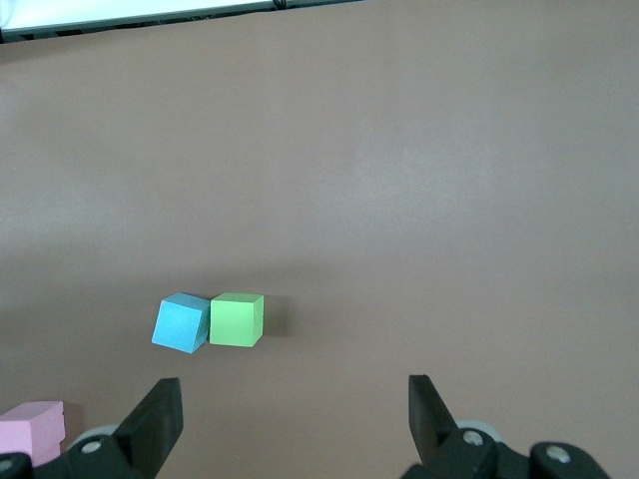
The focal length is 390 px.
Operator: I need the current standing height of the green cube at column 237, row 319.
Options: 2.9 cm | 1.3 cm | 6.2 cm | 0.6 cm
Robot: 6.2 cm
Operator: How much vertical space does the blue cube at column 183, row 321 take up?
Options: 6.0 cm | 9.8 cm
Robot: 6.0 cm
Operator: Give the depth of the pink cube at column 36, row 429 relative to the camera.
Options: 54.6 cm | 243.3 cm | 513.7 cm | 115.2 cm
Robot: 54.6 cm
